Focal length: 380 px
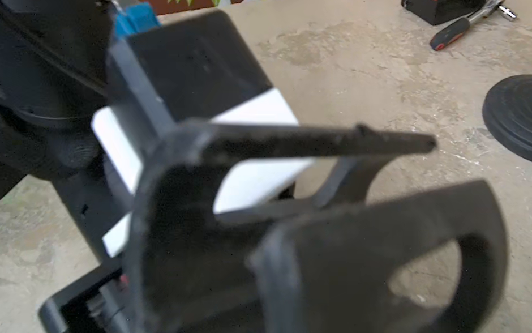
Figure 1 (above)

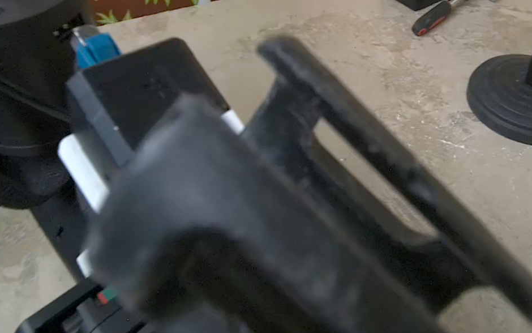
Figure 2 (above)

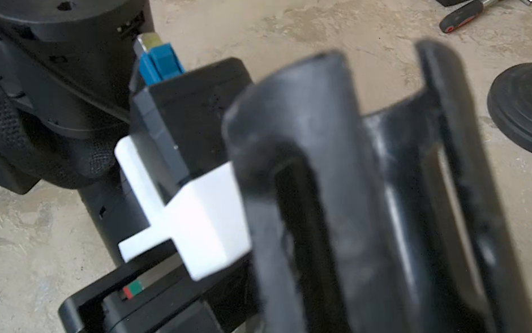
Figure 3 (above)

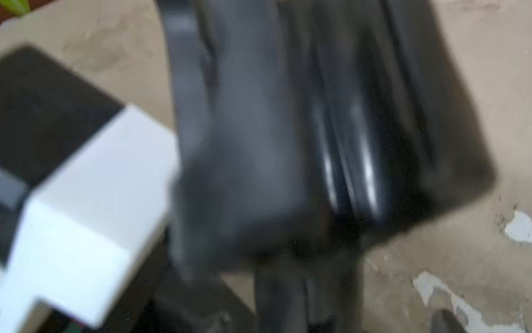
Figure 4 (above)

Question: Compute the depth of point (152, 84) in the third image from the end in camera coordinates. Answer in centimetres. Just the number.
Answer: 9.9

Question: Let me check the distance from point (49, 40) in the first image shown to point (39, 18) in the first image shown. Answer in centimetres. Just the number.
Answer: 0.8

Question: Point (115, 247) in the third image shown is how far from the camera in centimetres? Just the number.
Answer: 19.0

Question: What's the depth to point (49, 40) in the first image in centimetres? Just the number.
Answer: 14.6

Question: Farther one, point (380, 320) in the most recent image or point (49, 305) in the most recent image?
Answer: point (380, 320) in the most recent image

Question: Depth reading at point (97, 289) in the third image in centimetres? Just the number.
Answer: 15.5

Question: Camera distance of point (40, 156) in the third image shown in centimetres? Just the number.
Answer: 19.1

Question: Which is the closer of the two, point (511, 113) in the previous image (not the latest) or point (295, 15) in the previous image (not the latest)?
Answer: point (511, 113) in the previous image (not the latest)

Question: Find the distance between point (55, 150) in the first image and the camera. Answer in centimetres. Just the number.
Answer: 17.8

